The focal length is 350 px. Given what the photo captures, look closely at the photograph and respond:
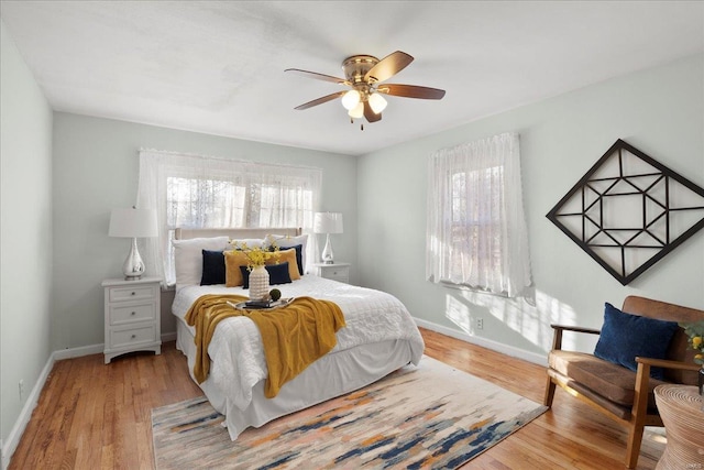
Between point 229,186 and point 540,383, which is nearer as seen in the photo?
point 540,383

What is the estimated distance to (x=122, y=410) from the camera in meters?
2.65

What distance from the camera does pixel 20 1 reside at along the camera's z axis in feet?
6.44

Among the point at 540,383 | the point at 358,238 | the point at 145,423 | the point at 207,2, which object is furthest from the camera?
the point at 358,238

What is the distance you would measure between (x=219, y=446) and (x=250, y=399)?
13.1 inches

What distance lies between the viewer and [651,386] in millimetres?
2074

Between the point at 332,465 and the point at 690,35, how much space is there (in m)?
3.52

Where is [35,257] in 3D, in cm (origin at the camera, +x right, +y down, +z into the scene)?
(-261, 18, 292)

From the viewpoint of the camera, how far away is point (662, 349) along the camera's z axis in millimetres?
2207

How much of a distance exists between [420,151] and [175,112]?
3002 millimetres

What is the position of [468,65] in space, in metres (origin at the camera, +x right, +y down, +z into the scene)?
(0.90, -1.31, 2.73)

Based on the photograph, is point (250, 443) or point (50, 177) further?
point (50, 177)

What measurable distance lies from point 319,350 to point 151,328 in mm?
2171

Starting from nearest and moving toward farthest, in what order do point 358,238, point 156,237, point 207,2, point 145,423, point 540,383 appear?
point 207,2, point 145,423, point 540,383, point 156,237, point 358,238

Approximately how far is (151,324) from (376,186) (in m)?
3.54

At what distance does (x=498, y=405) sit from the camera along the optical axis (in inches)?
106

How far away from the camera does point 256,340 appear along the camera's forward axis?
2.42m

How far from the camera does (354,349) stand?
9.68 ft

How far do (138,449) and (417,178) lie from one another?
13.3 feet

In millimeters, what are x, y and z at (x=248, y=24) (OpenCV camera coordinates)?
(-640, -1293, 2178)

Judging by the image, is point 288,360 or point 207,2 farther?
point 288,360

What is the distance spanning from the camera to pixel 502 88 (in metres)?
3.18

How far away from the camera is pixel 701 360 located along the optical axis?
1.67 m
